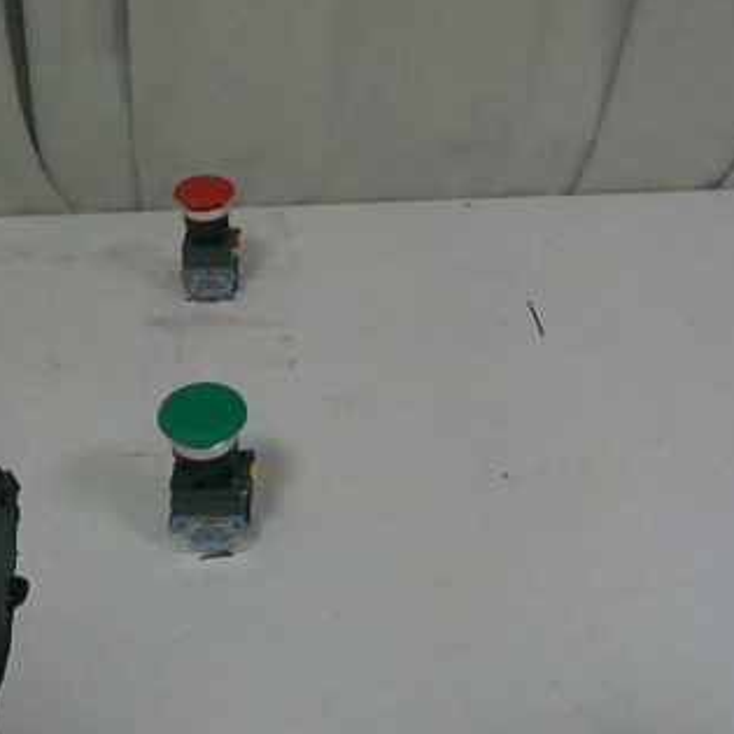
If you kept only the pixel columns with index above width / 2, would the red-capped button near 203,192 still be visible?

no

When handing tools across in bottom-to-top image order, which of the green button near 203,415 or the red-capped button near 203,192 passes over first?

the green button

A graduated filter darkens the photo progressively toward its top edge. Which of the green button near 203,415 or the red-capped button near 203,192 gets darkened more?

the red-capped button

